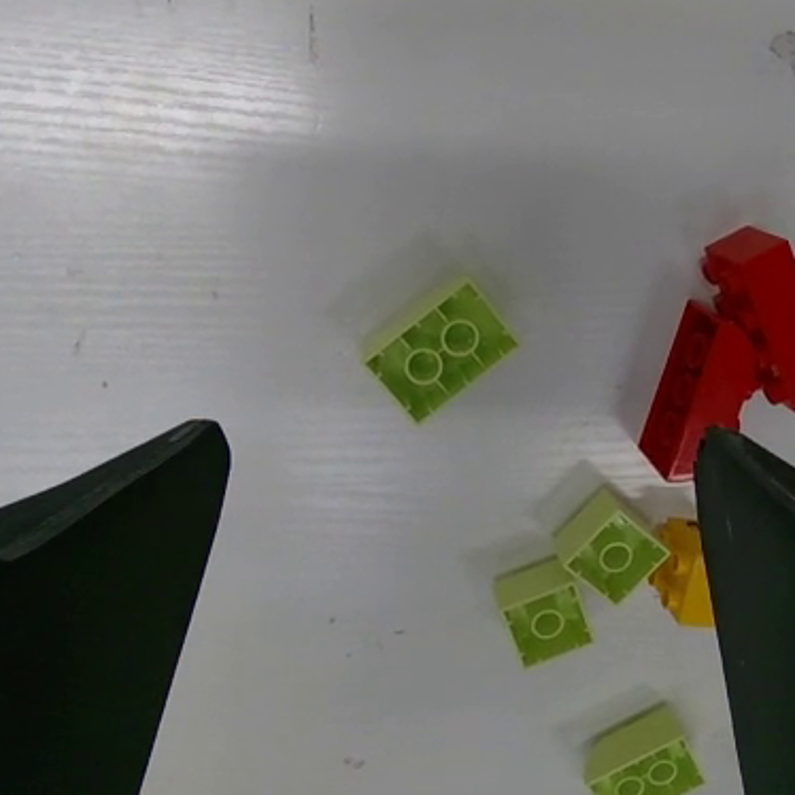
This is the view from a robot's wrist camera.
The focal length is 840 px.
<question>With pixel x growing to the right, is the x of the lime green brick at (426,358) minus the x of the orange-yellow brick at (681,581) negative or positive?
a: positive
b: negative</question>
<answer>b</answer>
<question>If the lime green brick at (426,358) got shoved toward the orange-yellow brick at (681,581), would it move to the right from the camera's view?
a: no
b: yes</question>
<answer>b</answer>
